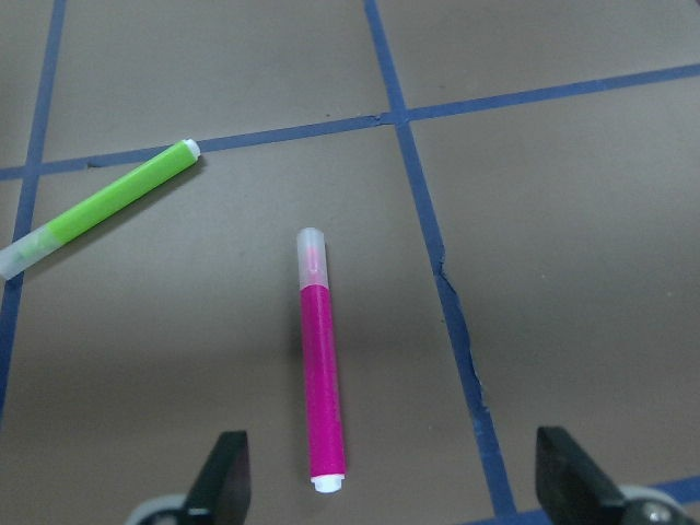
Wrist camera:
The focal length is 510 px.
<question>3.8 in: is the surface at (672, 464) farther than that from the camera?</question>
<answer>Yes.</answer>
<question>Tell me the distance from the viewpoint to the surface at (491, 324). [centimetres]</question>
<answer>26.5 cm.</answer>
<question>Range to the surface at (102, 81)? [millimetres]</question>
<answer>359 mm.</answer>
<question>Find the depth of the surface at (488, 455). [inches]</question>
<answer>9.3 in.</answer>
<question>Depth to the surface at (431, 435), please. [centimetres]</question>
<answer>24.1 cm.</answer>
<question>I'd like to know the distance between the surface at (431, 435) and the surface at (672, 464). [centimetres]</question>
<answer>10.9 cm.</answer>
